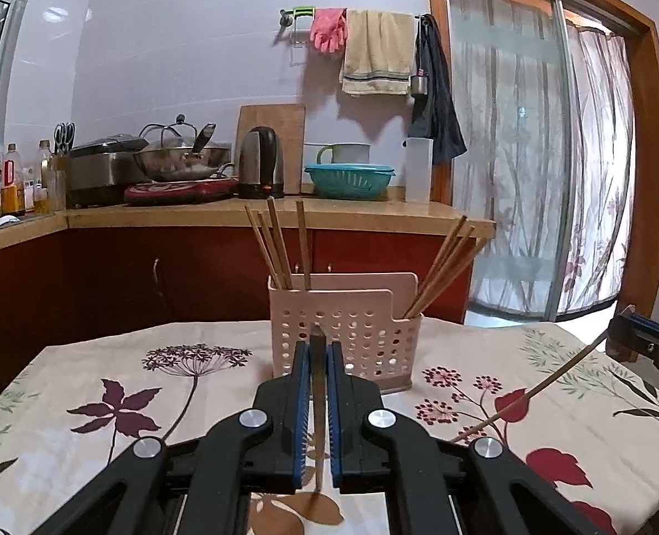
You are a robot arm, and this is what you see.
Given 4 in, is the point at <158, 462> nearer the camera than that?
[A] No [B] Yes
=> [B] Yes
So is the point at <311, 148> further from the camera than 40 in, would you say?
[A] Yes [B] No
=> [A] Yes
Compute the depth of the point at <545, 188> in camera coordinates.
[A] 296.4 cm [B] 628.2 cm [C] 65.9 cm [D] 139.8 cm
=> [D] 139.8 cm
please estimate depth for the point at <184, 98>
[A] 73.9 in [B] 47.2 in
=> [B] 47.2 in
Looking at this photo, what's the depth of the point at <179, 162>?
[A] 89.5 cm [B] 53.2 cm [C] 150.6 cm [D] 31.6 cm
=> [A] 89.5 cm
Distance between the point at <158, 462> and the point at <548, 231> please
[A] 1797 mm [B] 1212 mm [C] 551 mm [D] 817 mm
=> [A] 1797 mm
